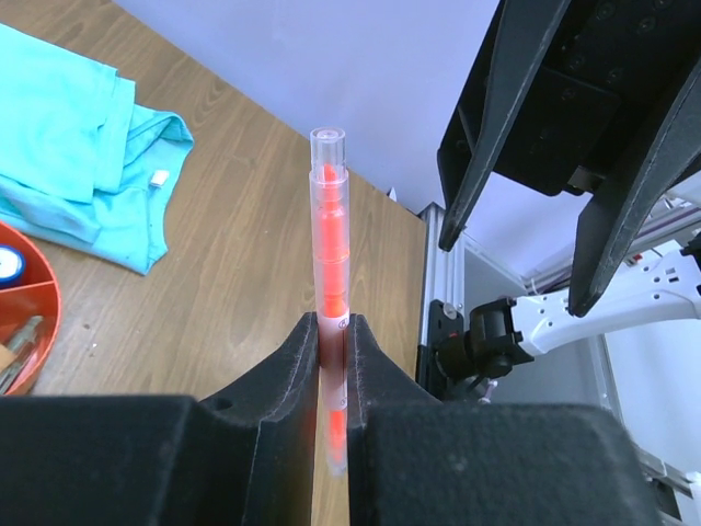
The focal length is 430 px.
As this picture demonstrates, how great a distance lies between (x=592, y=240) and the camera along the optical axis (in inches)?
6.16

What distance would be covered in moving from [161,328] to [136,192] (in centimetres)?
14.9

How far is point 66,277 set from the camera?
0.387 metres

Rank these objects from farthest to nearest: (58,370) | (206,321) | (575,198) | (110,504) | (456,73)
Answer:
(575,198), (456,73), (206,321), (58,370), (110,504)

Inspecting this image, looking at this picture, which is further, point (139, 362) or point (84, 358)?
point (139, 362)

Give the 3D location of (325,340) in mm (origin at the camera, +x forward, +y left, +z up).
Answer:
(114, 7, -19)

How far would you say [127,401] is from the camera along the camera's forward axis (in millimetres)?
34

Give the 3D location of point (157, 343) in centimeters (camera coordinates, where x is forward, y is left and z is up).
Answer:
(41.1, 18.9, -7.2)

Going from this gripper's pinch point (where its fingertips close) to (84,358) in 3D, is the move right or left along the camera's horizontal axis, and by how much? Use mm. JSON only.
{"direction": "left", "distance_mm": 227}

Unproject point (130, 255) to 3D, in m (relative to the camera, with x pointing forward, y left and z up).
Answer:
(0.419, 0.219, 0.012)

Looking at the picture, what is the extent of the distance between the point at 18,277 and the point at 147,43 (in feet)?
1.354

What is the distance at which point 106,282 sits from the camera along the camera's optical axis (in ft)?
1.335

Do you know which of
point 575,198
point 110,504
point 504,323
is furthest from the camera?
point 575,198

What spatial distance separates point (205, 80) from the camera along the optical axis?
60.2 cm

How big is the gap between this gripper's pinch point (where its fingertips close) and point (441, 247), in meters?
0.046

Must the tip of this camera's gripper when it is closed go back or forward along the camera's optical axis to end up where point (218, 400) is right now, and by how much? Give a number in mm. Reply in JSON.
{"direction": "back", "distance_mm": 75}

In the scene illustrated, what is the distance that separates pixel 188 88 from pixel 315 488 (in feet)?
2.007

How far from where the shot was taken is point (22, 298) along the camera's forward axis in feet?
0.956

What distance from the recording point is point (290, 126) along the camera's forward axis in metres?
0.717

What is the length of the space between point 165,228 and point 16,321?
0.577 ft

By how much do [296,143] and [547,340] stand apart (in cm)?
45.1

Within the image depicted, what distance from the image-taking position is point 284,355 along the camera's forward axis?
10.2 centimetres

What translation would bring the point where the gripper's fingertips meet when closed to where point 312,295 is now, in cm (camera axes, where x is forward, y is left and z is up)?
(40.4, 4.6, -1.6)

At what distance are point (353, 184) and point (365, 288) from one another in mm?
188

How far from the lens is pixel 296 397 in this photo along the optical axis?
0.077 meters

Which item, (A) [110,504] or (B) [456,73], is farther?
(B) [456,73]

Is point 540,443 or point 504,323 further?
point 504,323
